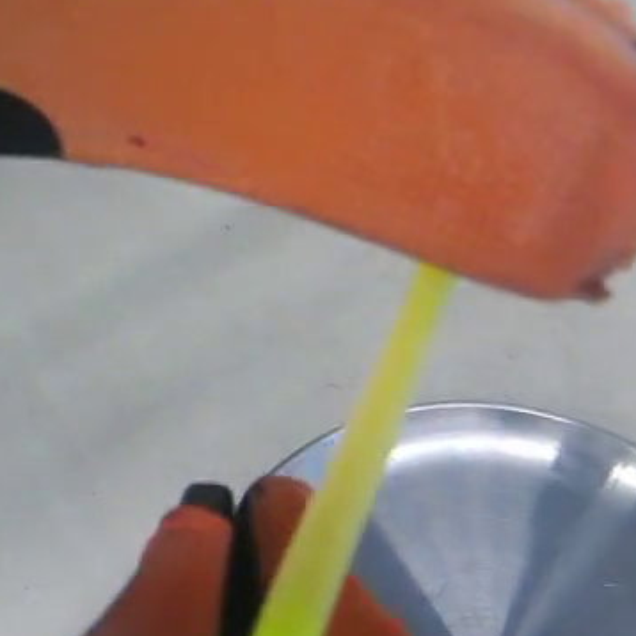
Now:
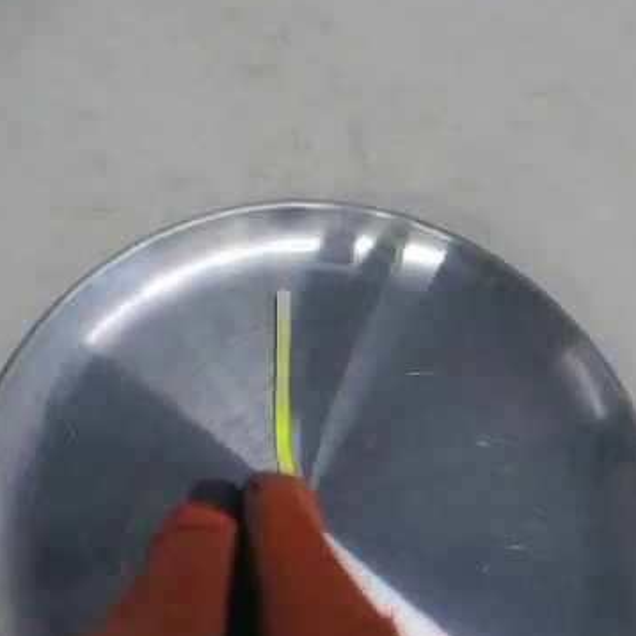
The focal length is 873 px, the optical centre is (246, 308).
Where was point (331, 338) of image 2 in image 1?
[535, 536]
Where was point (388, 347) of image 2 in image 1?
[588, 554]
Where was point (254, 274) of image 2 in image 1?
[470, 464]
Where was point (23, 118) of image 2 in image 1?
[286, 299]
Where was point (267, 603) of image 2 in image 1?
on the gripper
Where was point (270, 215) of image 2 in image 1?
[491, 415]
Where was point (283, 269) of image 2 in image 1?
[496, 464]
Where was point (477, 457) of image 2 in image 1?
out of view
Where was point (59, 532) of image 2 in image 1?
out of view
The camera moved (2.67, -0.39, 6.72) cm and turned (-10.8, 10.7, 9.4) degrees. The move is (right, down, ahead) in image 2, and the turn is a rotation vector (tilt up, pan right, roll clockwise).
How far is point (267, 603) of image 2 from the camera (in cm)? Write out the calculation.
Match in image 1: it moves with the camera, so can't triangulate
Depth ≈ 8.4 cm
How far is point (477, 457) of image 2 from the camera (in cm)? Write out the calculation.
Match in image 1: out of view, so can't triangulate
Depth ≈ 33.3 cm
